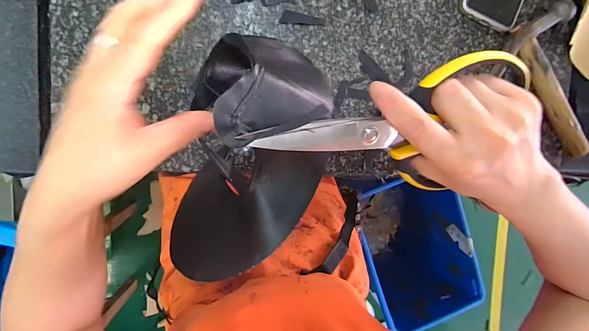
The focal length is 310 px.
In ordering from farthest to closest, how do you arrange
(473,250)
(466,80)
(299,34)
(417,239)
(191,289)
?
(417,239) > (473,250) > (191,289) > (299,34) > (466,80)

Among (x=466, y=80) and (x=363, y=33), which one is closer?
(x=466, y=80)

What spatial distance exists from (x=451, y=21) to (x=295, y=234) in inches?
14.35

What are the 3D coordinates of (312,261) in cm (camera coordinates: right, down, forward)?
(2.7, 14.7, 47.3)

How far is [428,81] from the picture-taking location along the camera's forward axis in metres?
0.21

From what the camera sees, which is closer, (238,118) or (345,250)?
(238,118)

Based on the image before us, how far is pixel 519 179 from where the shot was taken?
0.23 m

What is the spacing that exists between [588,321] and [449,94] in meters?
0.28

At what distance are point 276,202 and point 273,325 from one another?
0.418 ft

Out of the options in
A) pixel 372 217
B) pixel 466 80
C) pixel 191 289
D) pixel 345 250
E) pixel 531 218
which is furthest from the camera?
pixel 372 217

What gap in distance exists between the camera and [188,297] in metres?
0.45

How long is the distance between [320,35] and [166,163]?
0.776 ft

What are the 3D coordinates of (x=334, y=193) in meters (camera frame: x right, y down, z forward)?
(0.075, 0.053, 0.583)

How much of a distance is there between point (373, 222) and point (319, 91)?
989 mm

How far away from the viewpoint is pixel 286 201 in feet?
0.72

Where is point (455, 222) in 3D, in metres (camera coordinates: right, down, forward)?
(0.425, 0.151, 0.821)

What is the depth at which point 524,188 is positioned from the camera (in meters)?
0.24

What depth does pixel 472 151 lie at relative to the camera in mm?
196

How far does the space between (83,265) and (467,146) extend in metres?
0.30

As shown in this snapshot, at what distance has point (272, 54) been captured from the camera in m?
0.23

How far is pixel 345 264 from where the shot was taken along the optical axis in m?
0.50

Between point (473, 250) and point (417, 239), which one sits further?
point (417, 239)

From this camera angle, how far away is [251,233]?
8.91 inches
